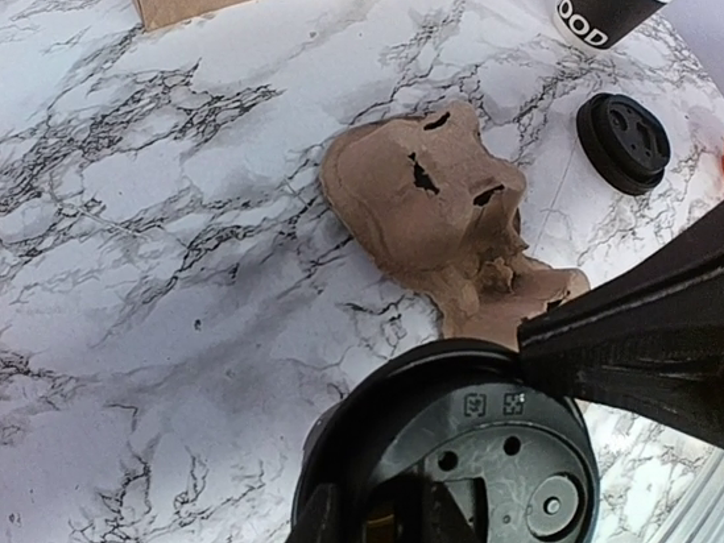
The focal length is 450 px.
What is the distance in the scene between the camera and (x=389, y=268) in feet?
0.736

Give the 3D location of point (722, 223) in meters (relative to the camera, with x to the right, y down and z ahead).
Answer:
(0.088, -0.012, 0.084)

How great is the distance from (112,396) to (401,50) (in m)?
0.276

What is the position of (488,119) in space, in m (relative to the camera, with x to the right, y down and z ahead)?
(0.086, -0.104, 0.285)

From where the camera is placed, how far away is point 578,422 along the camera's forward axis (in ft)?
0.334

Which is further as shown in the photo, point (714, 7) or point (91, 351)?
point (714, 7)

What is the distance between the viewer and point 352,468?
9.2cm

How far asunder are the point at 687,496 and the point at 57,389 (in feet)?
1.367

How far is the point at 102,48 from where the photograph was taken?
22.9 cm

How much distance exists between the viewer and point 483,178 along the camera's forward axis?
8.13 inches

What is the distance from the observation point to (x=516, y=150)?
0.928 ft

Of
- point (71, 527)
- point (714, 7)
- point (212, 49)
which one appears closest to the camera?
point (71, 527)

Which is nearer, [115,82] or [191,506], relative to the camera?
[191,506]

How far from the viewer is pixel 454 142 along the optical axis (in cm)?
20.9

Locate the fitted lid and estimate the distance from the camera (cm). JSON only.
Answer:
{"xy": [508, 465], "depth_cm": 9.6}

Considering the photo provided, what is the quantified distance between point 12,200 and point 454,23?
32.8cm

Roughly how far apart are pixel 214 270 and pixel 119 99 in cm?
12.3

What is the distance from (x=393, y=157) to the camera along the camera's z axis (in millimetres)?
204
